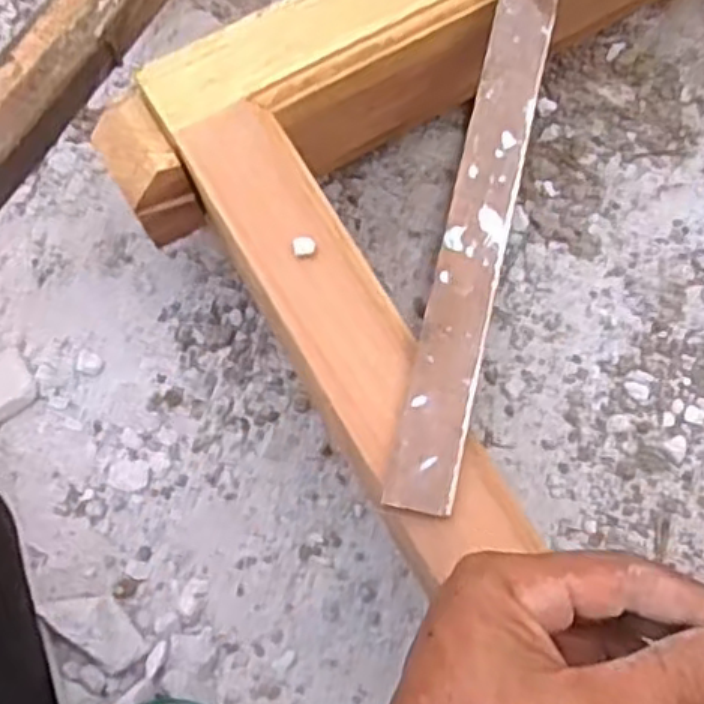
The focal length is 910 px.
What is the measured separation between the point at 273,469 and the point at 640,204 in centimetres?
31.6

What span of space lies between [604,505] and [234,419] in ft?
0.839

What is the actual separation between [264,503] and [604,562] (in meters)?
0.355

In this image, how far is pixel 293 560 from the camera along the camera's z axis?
2.001 feet

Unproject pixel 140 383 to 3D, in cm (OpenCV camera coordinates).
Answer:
(-14.4, 2.1, 63.5)

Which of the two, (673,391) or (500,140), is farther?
(673,391)

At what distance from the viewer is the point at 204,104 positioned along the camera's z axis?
48.5 centimetres

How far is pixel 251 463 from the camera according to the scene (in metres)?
0.620

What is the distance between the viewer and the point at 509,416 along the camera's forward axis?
607 millimetres

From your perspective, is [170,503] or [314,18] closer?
[314,18]

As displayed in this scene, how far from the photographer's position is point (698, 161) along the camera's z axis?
640 mm

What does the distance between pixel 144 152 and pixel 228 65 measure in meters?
0.065

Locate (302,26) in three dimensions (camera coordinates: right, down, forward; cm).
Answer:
(-2.7, -17.8, 49.7)

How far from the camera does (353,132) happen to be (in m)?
0.556

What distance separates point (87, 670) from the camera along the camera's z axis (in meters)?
0.602

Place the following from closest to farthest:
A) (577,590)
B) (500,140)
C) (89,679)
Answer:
(577,590), (500,140), (89,679)

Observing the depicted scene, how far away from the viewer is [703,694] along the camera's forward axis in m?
0.273

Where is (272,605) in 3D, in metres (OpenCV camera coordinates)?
(-0.052, 0.167, 0.607)

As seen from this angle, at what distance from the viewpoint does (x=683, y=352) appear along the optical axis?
617 mm

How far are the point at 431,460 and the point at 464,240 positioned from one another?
111mm

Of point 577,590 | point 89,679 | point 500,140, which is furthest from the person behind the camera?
point 89,679

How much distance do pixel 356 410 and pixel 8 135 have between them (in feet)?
0.927

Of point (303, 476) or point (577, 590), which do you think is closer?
point (577, 590)
